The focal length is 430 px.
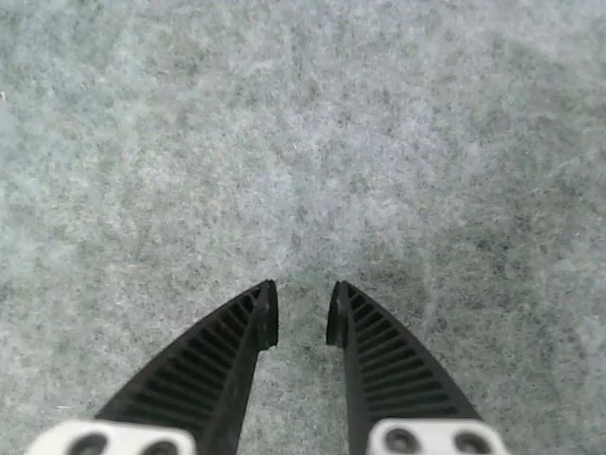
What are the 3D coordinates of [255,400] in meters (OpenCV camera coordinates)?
(-0.014, 0.056, 0.136)

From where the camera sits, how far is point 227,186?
14.2 cm

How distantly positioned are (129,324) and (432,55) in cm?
13.2

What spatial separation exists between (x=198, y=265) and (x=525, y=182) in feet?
0.36

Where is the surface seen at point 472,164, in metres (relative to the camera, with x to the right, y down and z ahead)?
(0.056, -0.018, 0.139)

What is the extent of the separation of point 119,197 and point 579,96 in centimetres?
15.4

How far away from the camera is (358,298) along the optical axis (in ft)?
0.39

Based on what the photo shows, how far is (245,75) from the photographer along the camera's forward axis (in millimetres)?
145

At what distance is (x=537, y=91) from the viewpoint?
5.55 inches

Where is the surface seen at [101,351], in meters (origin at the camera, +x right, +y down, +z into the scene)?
(-0.062, 0.041, 0.137)

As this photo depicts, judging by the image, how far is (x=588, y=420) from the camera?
131 mm

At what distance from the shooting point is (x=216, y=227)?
141 millimetres

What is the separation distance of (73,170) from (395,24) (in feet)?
0.39

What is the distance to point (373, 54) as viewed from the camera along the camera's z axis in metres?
0.14

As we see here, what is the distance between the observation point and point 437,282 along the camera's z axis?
13.7cm

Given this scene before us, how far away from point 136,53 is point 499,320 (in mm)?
148

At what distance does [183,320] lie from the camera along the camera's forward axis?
0.452ft

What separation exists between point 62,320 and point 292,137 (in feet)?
0.31
